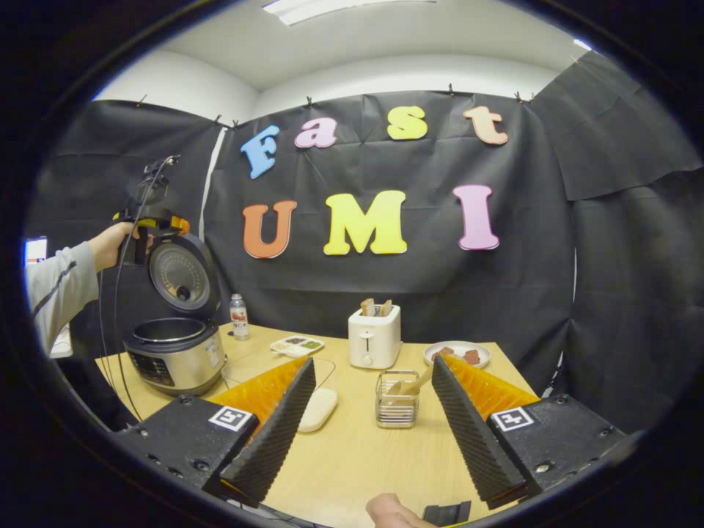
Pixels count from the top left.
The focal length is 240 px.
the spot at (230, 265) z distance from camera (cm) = 114.8
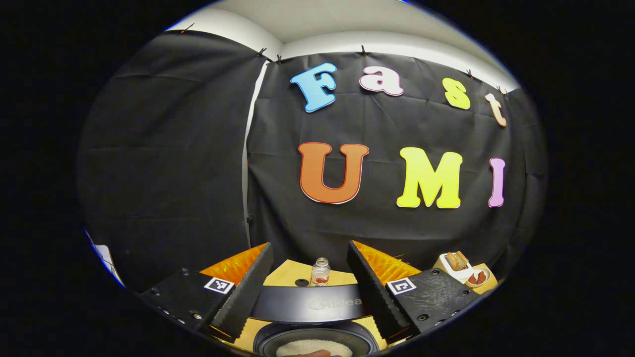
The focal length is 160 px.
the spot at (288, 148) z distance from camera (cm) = 71.1
